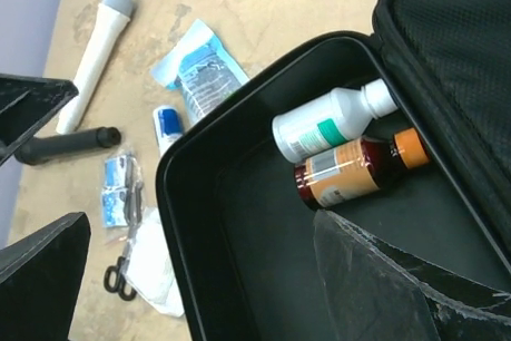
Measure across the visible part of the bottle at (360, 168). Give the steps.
Real span ≈ 4.2 cm
Endpoints: (350, 141), (370, 192)
Span in pixels = sqrt((370 - 350)^2 + (192 - 141)^2) = 55 px
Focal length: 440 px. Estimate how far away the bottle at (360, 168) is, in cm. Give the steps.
Depth = focal length * real span / span in pixels = 440 * 4.2 / 55 = 33.6 cm
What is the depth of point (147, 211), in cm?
53.3
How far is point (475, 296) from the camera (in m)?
0.075
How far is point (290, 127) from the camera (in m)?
0.377
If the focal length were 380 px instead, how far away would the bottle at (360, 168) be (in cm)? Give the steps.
Depth = focal length * real span / span in pixels = 380 * 4.2 / 55 = 29.0 cm
